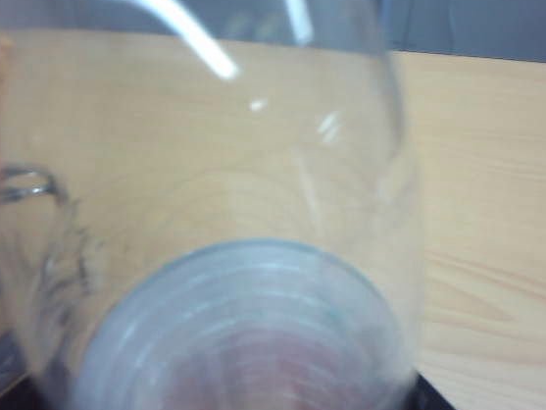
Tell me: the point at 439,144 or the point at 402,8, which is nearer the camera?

the point at 439,144

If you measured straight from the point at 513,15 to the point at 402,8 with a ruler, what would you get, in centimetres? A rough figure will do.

35 centimeters

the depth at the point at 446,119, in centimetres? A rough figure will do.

41 centimeters

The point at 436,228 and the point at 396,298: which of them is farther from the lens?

the point at 436,228

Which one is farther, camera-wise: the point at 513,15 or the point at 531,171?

the point at 513,15

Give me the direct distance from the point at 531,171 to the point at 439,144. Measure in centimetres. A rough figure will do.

7 centimeters

